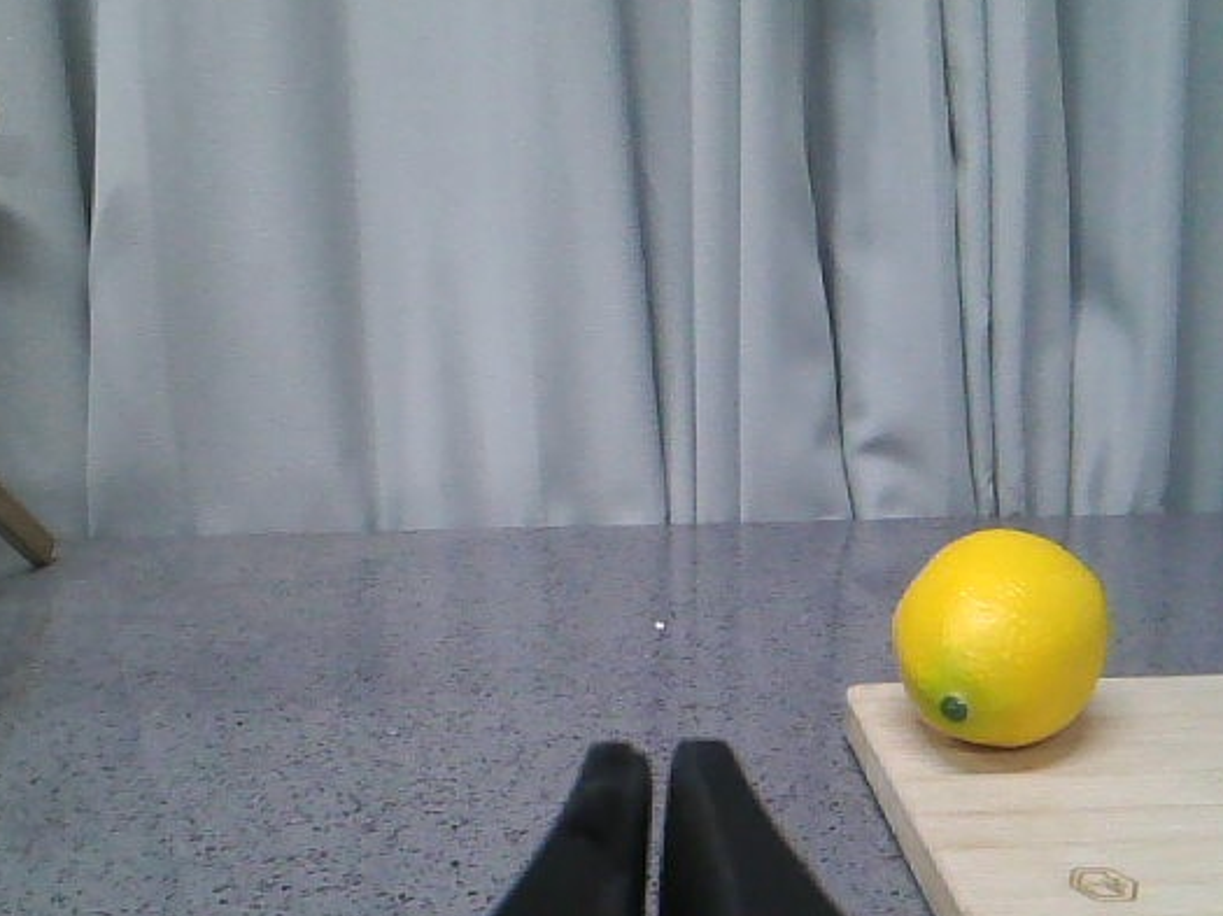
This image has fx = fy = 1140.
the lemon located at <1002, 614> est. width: 6.7 cm.
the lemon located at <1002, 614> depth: 36.0 cm.
